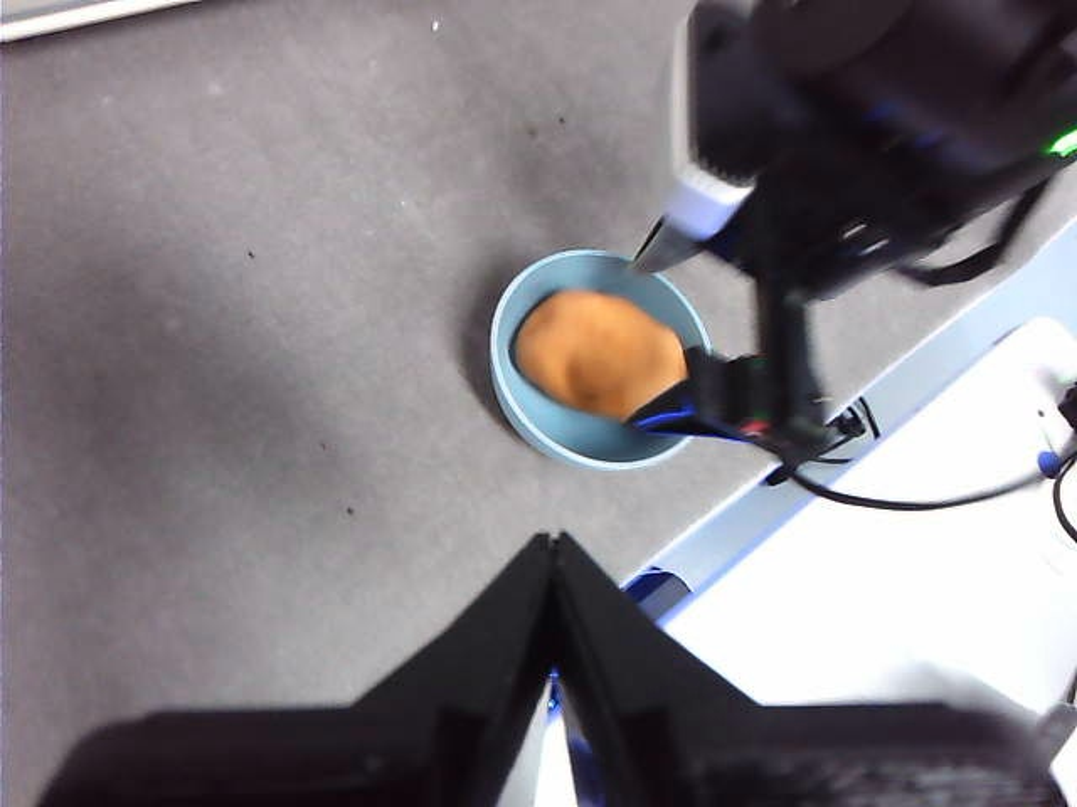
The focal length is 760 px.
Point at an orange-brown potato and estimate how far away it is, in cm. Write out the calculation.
Position in the image: (593, 348)
Edges: (567, 404), (635, 305)
Span in the image = sqrt((635 - 567)**2 + (404 - 305)**2) = 120 px
Real span ~ 6.5 cm
Distance from the camera = focal length * real span / span in the image = 760 * 6.5 / 120 = 41.2 cm
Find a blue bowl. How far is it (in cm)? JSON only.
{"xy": [581, 437], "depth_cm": 41.6}
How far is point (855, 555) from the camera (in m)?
0.457
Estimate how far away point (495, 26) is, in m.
0.500
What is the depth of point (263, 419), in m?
0.380
